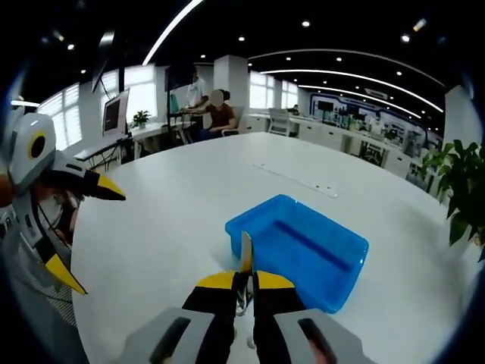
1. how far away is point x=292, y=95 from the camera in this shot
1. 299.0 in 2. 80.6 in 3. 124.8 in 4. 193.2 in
4.
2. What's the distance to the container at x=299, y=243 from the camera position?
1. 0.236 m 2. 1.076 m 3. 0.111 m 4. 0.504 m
1.
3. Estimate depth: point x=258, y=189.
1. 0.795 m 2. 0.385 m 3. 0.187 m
2.
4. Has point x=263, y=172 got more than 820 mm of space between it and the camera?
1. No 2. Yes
1.
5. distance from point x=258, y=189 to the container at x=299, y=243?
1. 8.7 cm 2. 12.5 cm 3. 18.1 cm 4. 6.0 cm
3.
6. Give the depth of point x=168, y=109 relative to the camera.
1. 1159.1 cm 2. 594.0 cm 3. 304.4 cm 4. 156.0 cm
4.
